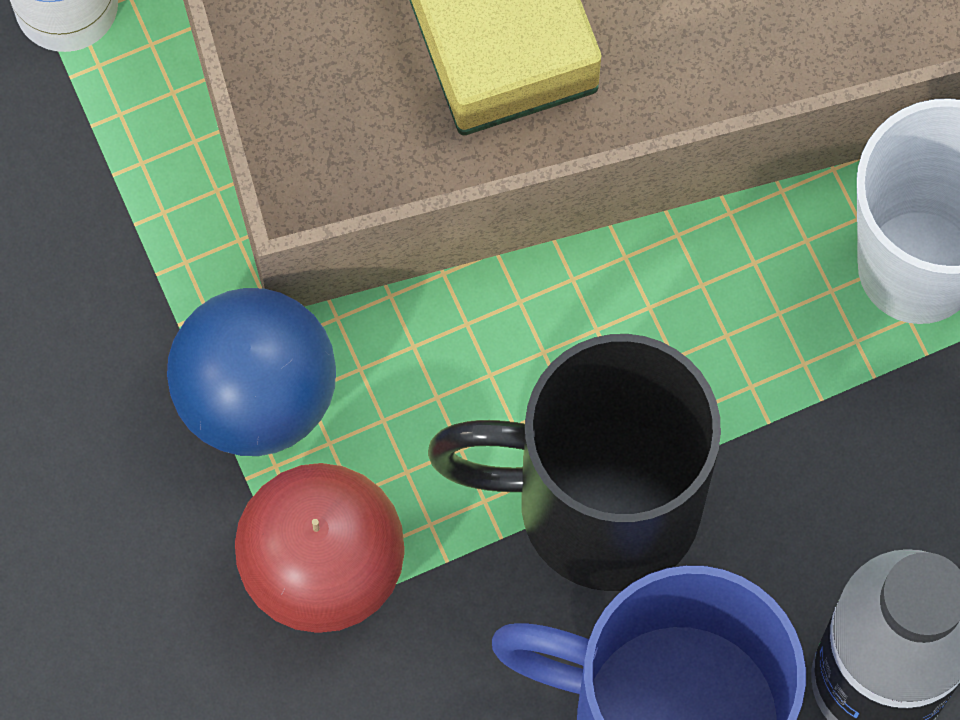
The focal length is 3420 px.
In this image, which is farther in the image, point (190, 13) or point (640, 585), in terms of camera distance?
point (190, 13)

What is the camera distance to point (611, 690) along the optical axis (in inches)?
52.96

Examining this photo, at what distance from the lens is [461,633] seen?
135.6 cm

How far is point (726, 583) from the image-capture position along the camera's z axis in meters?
1.270

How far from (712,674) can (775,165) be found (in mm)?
210

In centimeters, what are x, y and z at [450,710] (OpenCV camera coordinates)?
(-1.2, 13.8, 134.7)

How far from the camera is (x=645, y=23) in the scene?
142.8cm

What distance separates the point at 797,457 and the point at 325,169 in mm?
227

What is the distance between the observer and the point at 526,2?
139.0cm

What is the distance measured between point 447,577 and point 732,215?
19.2 centimetres

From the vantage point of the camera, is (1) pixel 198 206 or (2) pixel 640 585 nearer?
(2) pixel 640 585

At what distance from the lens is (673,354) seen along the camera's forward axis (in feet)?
4.175

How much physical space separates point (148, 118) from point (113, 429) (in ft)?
0.441

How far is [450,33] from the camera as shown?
4.547 ft

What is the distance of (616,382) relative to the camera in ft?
4.349

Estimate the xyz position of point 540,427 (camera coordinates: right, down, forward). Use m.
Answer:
(0.023, 0.026, 1.321)

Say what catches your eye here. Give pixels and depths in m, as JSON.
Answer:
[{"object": "mug", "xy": [605, 456], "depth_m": 1.373}, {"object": "bottle", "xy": [892, 641], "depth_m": 1.227}]
